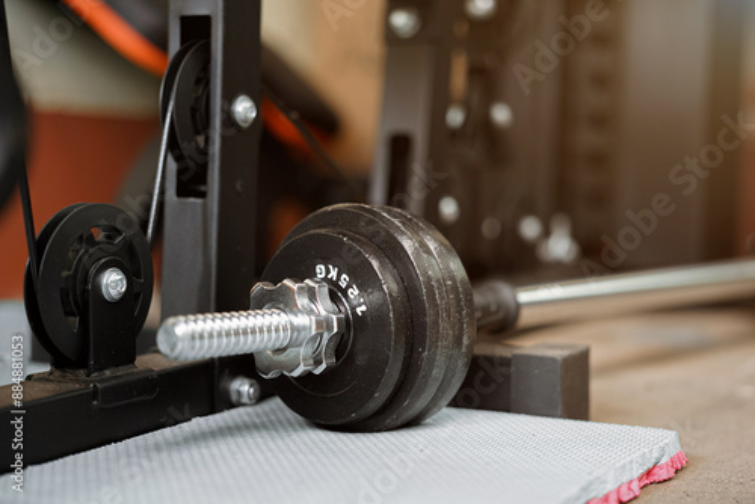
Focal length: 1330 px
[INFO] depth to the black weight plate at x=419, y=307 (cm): 92
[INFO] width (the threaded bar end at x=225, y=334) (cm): 3
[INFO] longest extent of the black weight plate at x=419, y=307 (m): 0.14
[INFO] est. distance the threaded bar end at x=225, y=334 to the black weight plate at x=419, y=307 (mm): 152
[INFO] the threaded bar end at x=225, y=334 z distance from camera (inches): 33
